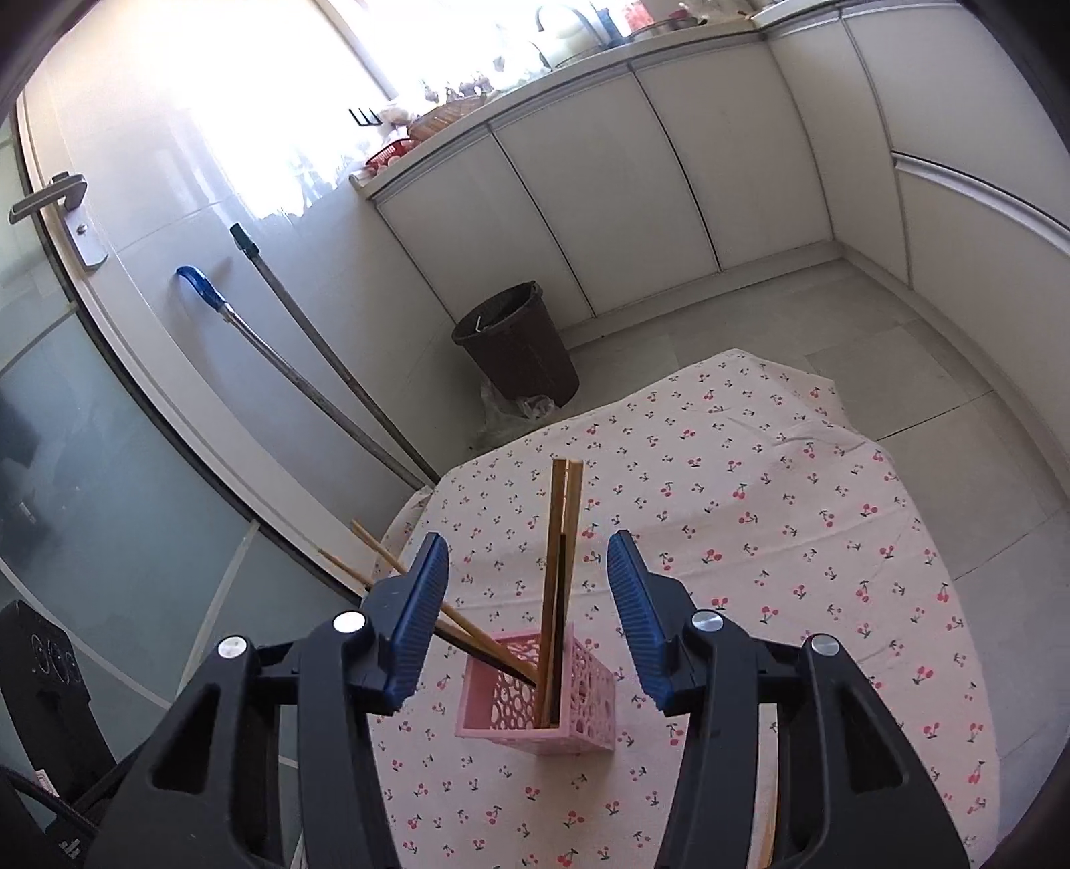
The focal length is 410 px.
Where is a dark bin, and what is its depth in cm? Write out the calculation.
Pixel: (510, 336)
Endpoints: (482, 369), (560, 336)
Apparent span = sqrt((560 - 482)**2 + (369 - 336)**2) = 85 px
True span ~ 21.3 cm
Depth = focal length * true span / apparent span = 410 * 21.3 / 85 = 102.7 cm
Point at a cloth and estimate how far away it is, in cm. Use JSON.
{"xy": [737, 472], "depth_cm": 35.8}
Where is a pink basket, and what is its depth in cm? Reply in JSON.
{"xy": [495, 704], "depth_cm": 24.6}
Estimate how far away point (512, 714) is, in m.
0.254
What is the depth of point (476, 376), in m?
1.260
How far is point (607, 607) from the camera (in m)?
0.341
